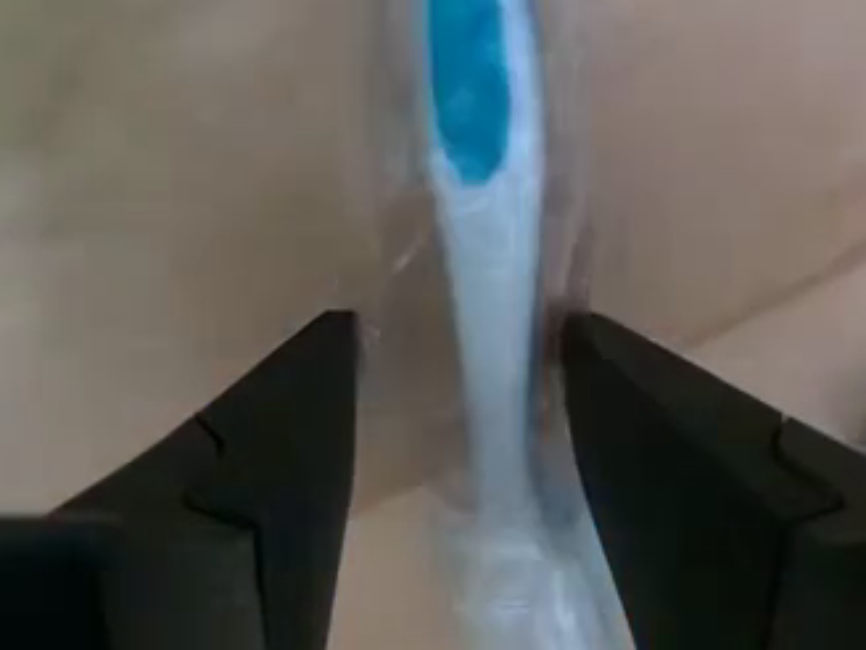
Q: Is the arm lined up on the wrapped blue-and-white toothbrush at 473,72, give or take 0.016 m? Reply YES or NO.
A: NO.
